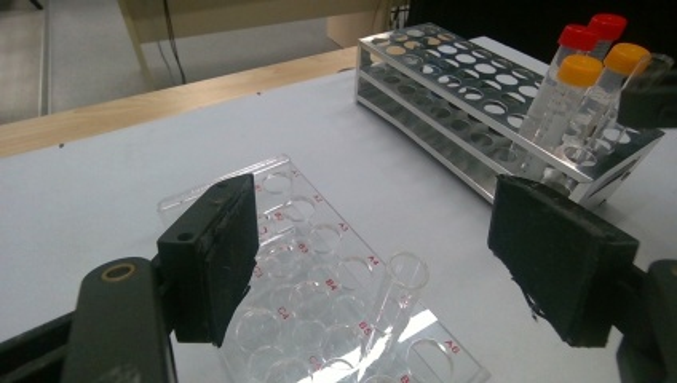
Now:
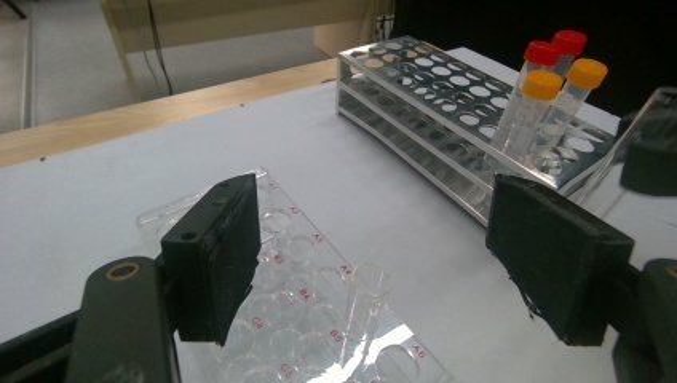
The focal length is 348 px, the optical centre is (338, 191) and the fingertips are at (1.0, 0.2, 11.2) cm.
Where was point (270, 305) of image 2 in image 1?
[294, 295]
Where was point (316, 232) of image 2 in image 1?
[341, 221]
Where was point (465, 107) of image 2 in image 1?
[491, 96]
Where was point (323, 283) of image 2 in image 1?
[346, 274]
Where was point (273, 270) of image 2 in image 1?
[297, 259]
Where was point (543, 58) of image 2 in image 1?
[580, 42]
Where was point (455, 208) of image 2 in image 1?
[479, 200]
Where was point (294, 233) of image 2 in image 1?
[318, 222]
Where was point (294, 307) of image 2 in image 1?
[319, 297]
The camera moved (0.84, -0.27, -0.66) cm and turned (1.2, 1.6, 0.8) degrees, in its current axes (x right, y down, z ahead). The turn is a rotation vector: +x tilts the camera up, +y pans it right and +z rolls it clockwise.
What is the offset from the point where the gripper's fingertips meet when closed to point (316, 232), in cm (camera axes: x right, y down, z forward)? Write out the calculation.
In image 1: (341, 221)
Lens distortion: small
With the camera's turn undone = (341, 221) rotated by (-1.2, -1.6, -0.8) degrees = (332, 228)
Shift in x = 332 - 316 = 16 px
Pixels from centre = 332 - 338 = -6 px
Depth = (focal length * move right - pixels from centre * move ahead) / shift = (348 * 0.84 - (-6) * (-0.66)) / 16 = (292.32 - 3.96) / 16 = 288.36 / 16 = 18.0 cm
Right of the camera = (x - centre x) * depth / focal length = (316 - 338) * 18.0 / 348 = -1.1 cm
Down from the camera = (y - centre y) * depth / focal length = (232 - 191) * 18.0 / 348 = 2.1 cm
Offset = (right, down, depth) - fingertips = (-1.1, 2.1, 18.0) - (1.0, 0.2, 11.2) = (-2.1, 1.9, 6.8) cm
Between the fingers? no
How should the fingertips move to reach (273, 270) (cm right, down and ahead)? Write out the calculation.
In image 1: (297, 259)
Lens distortion: small
With the camera's turn undone = (297, 259) rotated by (-1.2, -1.6, -0.8) degrees = (288, 268)
Shift in x = 288 - 273 = 15 px
Pixels from centre = 288 - 338 = -50 px
Depth = (focal length * move right - pixels from centre * move ahead) / shift = (348 * 0.84 - (-50) * (-0.66)) / 15 = (292.32 - 33) / 15 = 259.32 / 15 = 17.3 cm
Right of the camera = (x - centre x) * depth / focal length = (273 - 338) * 17.3 / 348 = -3.2 cm
Down from the camera = (y - centre y) * depth / focal length = (270 - 191) * 17.3 / 348 = 3.9 cm
Offset = (right, down, depth) - fingertips = (-3.2, 3.9, 17.3) - (1.0, 0.2, 11.2) = (-4.2, 3.7, 6.1) cm
Between the fingers? no
